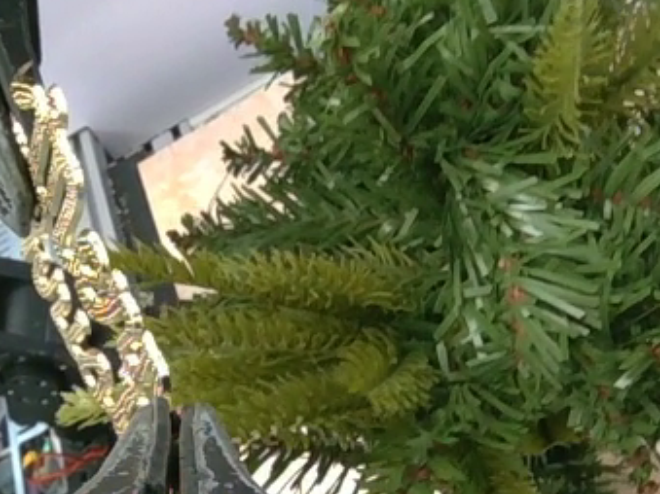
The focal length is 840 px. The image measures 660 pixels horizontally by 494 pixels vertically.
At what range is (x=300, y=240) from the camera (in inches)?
10.08

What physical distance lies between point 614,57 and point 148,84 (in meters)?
0.650

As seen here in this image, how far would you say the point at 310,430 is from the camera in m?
0.187

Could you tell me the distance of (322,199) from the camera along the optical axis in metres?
0.262

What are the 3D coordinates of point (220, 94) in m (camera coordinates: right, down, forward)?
(-0.109, -0.148, 0.825)

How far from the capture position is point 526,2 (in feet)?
0.616

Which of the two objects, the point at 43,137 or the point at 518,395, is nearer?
the point at 43,137

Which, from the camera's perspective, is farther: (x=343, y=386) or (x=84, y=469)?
(x=84, y=469)

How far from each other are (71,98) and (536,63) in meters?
0.660

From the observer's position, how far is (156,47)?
76.5cm

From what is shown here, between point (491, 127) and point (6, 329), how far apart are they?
0.366m

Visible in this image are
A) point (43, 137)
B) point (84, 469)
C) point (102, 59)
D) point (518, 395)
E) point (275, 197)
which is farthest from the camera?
point (102, 59)

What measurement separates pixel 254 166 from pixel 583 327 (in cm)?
11.8

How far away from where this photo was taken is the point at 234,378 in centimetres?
19.1

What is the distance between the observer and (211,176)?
0.703 meters

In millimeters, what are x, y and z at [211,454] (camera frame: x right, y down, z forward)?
(-16, 28, 111)

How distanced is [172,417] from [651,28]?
0.419 feet

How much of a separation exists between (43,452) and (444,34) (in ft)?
1.640

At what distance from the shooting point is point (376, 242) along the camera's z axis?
246 millimetres

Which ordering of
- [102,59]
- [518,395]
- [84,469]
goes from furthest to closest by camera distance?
[102,59] > [84,469] > [518,395]

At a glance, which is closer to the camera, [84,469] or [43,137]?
[43,137]

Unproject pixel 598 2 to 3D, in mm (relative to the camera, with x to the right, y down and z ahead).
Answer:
(54, -50, 186)

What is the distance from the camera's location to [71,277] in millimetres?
181
